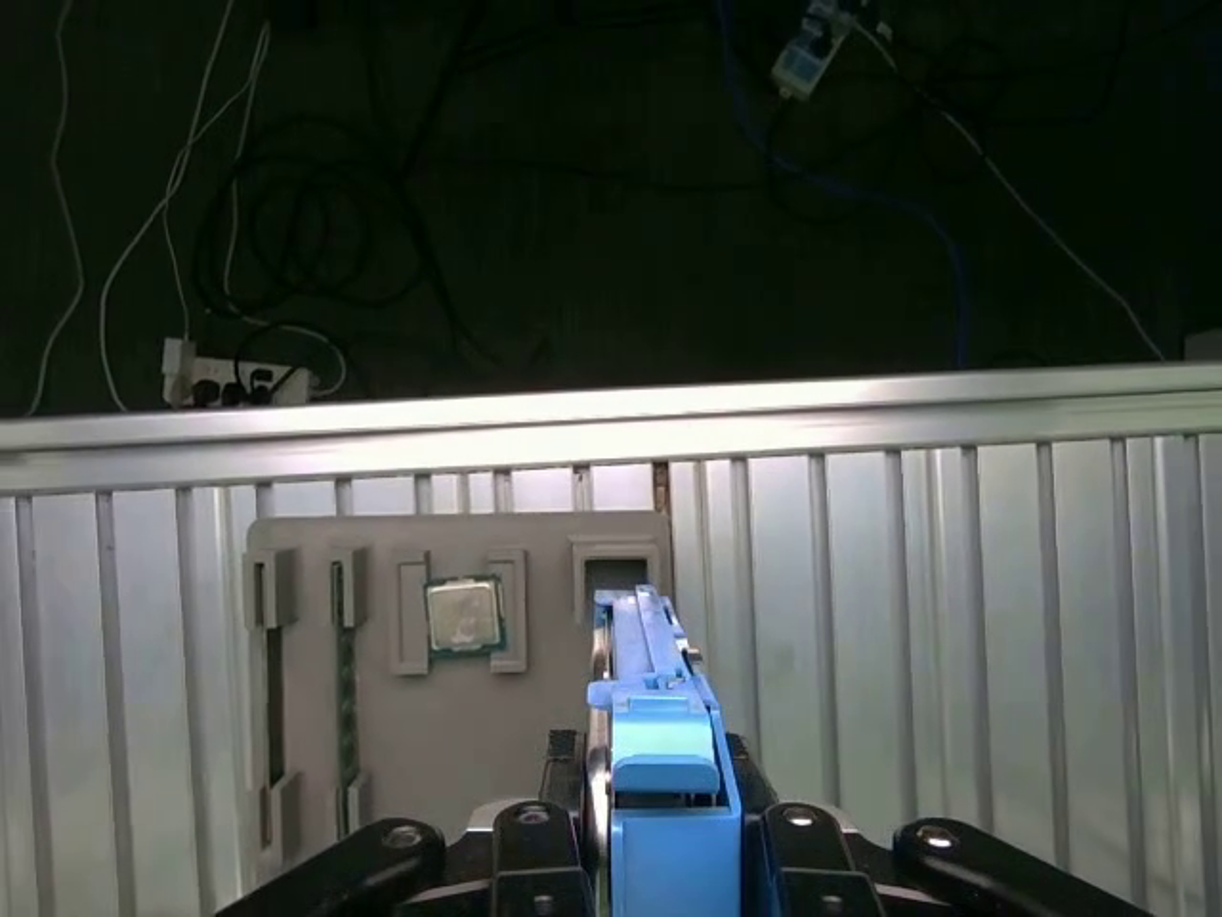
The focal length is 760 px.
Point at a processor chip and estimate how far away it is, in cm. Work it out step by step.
Location: (464, 606)
Endpoints: (461, 580), (468, 652)
Span in pixels = √((468 − 461)² + (652 − 580)²) = 72 px
True span ≈ 3.5 cm
Depth = focal length × true span / span in pixels = 760 × 3.5 / 72 = 36.9 cm
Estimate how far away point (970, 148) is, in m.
1.22
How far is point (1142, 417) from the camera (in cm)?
38.9
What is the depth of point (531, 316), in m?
1.19
